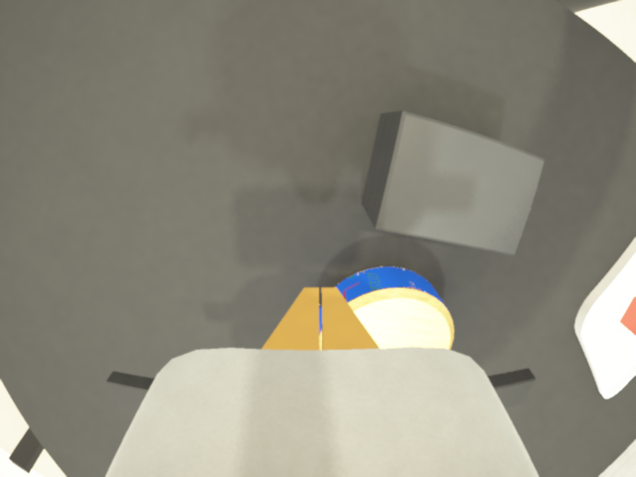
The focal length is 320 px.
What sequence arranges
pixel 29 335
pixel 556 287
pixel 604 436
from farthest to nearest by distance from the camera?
pixel 604 436, pixel 29 335, pixel 556 287

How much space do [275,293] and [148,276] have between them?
9.0 centimetres

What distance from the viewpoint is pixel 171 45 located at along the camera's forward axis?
0.143 metres

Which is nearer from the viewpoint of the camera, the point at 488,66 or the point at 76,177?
the point at 488,66

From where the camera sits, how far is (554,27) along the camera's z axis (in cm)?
13.4

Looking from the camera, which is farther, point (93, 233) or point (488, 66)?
point (93, 233)

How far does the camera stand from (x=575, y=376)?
0.246 metres

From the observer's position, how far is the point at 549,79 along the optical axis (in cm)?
14.7

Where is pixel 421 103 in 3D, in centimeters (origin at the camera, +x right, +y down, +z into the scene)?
(5.8, -7.5, 15.8)

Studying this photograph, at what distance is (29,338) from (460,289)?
0.413 meters

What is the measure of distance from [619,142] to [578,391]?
0.951 ft

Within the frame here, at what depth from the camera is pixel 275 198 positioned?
0.581 feet

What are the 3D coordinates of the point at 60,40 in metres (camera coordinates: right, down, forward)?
(-0.176, -0.135, 0.133)

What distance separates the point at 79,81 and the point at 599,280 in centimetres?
43.4

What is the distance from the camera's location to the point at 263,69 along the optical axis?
151 mm

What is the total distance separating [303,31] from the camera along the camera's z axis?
0.471ft

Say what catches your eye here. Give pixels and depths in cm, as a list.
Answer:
- can [397,308]: 16.3 cm
- block [449,184]: 12.7 cm

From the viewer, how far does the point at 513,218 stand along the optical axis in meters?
0.132
